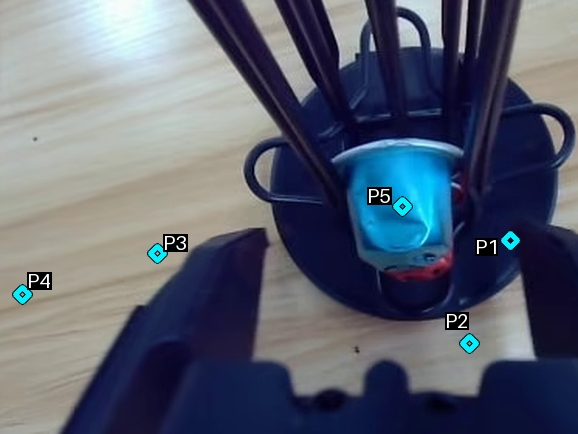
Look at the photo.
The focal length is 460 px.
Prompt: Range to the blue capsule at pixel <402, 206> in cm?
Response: Looks like 10.4 centimetres.

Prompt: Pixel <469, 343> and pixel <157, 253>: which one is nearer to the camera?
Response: Pixel <469, 343> is in front.

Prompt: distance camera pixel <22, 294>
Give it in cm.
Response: Approximately 21.9 centimetres.

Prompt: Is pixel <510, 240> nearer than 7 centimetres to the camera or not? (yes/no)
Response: no

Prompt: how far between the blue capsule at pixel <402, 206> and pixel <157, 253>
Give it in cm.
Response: The distance is about 13.0 centimetres.

